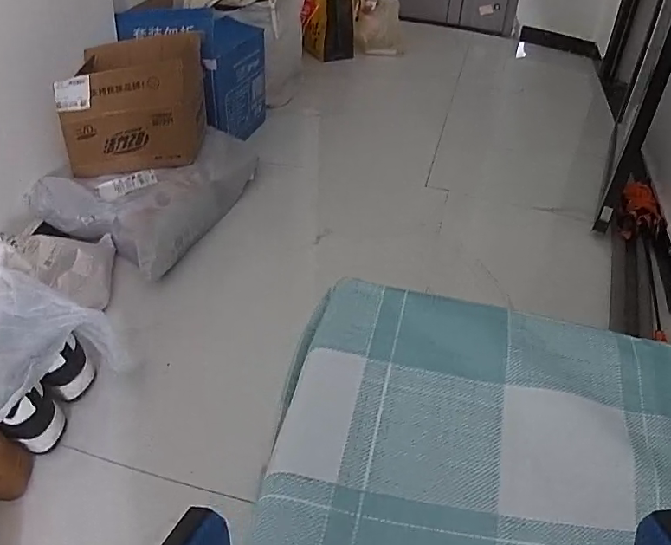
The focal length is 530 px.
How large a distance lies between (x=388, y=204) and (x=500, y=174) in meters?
0.314

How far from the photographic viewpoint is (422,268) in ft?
3.180

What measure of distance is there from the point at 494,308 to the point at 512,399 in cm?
6.7

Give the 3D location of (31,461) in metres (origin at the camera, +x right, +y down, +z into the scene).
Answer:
(-0.465, 0.248, 0.666)

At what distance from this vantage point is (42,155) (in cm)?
93.5

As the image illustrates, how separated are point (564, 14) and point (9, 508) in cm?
251.2

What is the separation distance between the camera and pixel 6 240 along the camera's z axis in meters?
0.813

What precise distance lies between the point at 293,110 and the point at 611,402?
1.338 meters

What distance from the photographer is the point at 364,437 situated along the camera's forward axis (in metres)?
0.239

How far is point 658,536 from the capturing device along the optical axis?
7.9 cm

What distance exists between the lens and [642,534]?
0.286 feet

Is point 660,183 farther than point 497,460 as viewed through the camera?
Yes

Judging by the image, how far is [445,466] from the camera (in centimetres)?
22.8

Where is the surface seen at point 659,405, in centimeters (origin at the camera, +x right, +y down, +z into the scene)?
(18.0, 7.0, 25.1)

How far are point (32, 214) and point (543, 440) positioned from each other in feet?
3.336

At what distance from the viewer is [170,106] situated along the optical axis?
0.913m

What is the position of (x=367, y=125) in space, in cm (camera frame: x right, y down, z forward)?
(7.4, -39.6, 139.4)

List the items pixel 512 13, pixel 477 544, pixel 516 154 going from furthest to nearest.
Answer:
pixel 512 13 → pixel 516 154 → pixel 477 544

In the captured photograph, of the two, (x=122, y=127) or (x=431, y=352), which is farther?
(x=122, y=127)

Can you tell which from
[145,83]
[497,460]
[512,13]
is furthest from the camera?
[512,13]

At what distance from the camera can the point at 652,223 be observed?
987mm

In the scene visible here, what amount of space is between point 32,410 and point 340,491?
60.8 centimetres

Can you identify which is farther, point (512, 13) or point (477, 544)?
point (512, 13)
